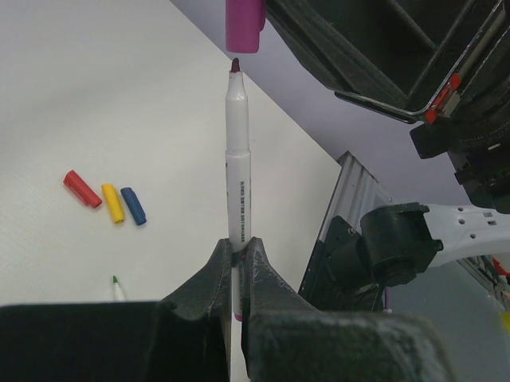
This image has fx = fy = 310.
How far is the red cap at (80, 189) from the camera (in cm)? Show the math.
Real size ≈ 4.2 cm
Edge pixels: (66, 174), (97, 206)
Size in pixels = √((97 - 66)² + (206 - 174)²) = 45 px
Depth = focal length × real size / size in pixels = 310 × 4.2 / 45 = 28.9 cm
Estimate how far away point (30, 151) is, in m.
0.29
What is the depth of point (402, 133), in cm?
60.0
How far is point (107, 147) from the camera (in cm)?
34.4
